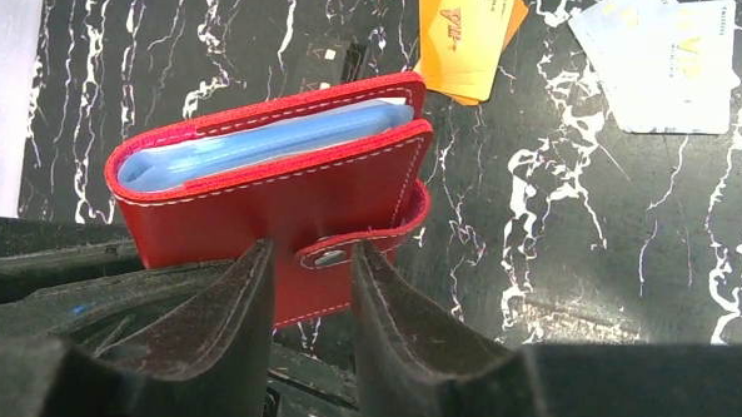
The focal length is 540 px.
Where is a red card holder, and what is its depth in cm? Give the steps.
Pixel: (325, 199)
Opposite edges: (136, 246), (417, 179)
Span in the image = sqrt((417 - 136)**2 + (246 - 179)**2) = 289 px
Physical span ~ 7.4 cm
Depth = focal length * physical span / span in the image = 540 * 7.4 / 289 = 13.8 cm
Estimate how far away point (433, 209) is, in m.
0.440
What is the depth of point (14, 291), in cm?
14.0
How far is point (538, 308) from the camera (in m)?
0.405
